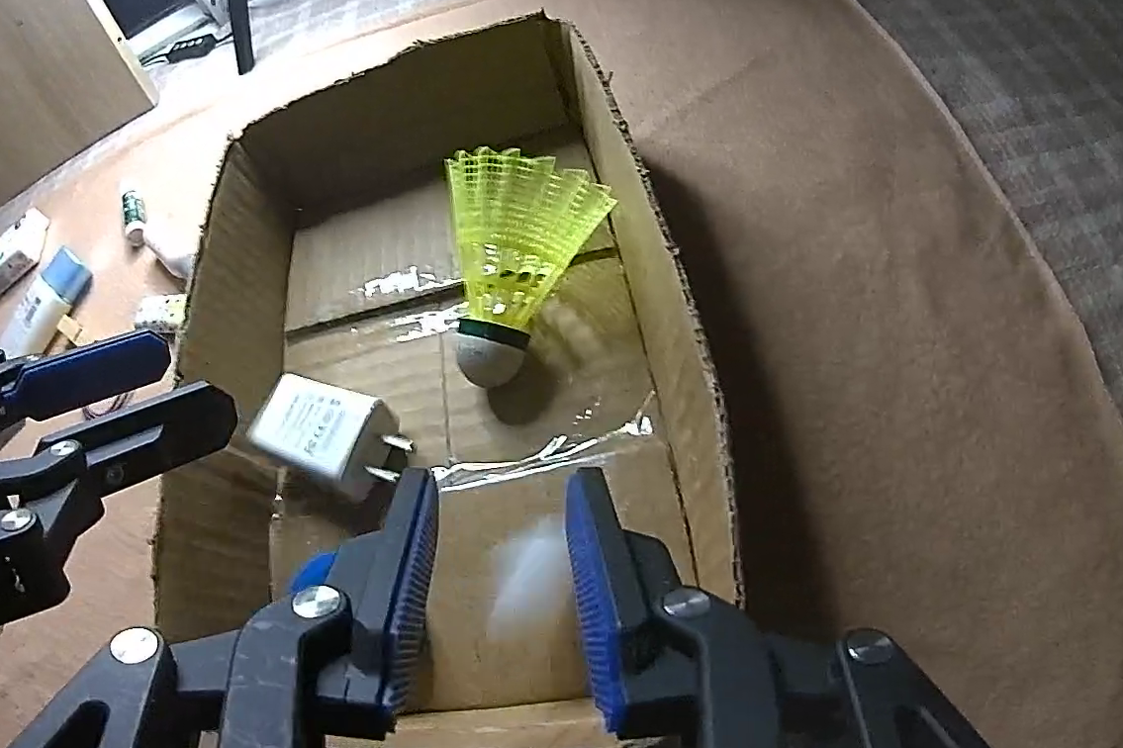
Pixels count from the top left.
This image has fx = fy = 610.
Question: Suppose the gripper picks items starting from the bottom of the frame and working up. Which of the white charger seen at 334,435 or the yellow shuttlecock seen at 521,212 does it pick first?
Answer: the white charger

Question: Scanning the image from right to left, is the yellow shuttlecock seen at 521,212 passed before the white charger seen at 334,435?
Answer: yes

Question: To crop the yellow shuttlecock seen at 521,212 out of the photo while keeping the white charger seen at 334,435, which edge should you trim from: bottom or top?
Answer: top

